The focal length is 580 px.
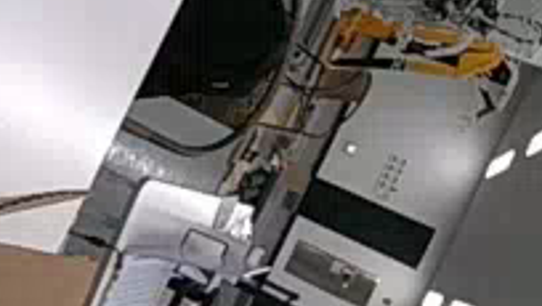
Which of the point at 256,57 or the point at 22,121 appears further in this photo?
the point at 256,57

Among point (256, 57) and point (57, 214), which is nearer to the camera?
point (57, 214)

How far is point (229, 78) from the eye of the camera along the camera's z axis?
1205mm

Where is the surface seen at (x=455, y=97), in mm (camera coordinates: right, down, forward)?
(2818, -839, 9620)

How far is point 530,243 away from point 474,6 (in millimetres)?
3162

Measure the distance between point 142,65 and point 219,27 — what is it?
655 millimetres

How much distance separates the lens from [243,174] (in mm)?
5101

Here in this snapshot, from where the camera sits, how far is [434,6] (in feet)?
12.434

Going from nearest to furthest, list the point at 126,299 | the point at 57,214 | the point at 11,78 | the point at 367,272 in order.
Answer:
the point at 11,78
the point at 57,214
the point at 126,299
the point at 367,272

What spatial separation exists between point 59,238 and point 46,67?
7.45 inches

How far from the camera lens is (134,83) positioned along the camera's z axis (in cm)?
56.8

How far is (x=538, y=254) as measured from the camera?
18.676 ft

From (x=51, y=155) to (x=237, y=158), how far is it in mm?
4257

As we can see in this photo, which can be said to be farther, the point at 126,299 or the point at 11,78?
the point at 126,299

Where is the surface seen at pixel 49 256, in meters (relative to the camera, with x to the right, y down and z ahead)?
(-0.108, 0.050, 0.266)

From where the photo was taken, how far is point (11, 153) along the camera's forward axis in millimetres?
429

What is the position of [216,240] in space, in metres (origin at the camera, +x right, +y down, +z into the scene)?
(-0.139, 0.222, 1.440)

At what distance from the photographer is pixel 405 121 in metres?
9.689

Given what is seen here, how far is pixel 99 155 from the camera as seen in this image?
1.831ft

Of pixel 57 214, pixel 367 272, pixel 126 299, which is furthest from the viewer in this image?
pixel 367 272

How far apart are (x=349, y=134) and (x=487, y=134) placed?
2.054m

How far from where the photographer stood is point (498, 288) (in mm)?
6269

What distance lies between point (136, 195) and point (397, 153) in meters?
8.888
